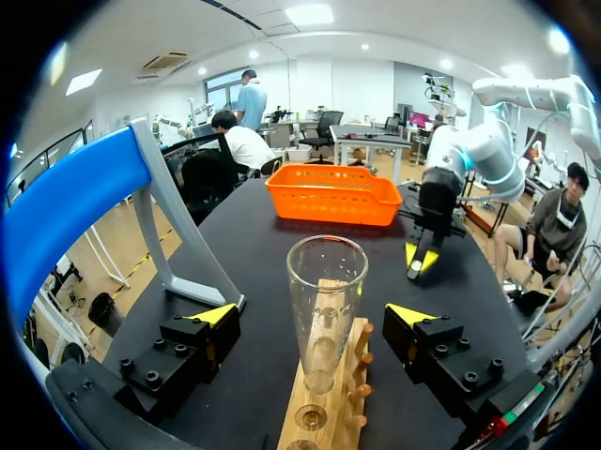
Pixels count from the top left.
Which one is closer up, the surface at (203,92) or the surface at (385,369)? Should be the surface at (385,369).
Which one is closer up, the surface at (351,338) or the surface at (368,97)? Should be the surface at (351,338).
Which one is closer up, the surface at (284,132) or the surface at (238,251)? Should be the surface at (238,251).
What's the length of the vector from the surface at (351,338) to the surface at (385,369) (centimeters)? About 6.0 centimetres.
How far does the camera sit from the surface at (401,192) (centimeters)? I'd say 57.8 centimetres.
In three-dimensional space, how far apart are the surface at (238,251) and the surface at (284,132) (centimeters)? Approximately 360.1 centimetres.
